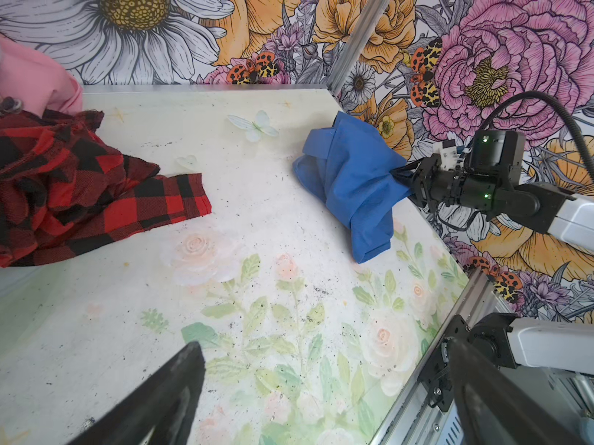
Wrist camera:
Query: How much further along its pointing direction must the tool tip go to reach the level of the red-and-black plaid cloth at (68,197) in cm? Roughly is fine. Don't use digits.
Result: twenty centimetres
